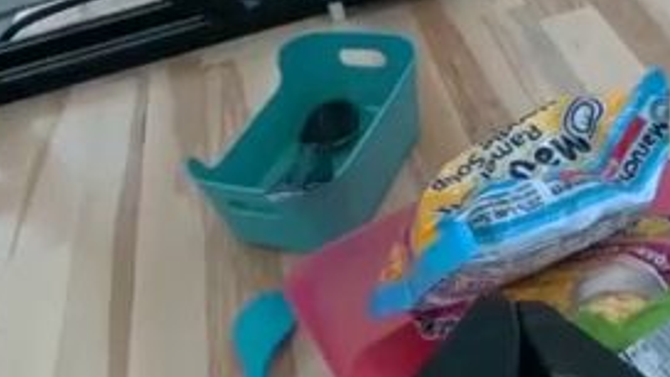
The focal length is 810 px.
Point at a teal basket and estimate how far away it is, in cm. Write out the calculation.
Position in the image: (351, 67)
Edge pixels: (238, 238), (404, 37)
Span in the image = √((404 − 238)² + (238 − 37)²) = 261 px
Physical span ≈ 16.7 cm
Distance = focal length × physical span ÷ span in the image = 810 × 16.7 ÷ 261 = 51.8 cm
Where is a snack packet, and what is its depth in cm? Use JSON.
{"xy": [552, 183], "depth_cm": 31.0}
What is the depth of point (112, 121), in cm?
61.9
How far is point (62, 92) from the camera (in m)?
0.670
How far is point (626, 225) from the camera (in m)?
0.327
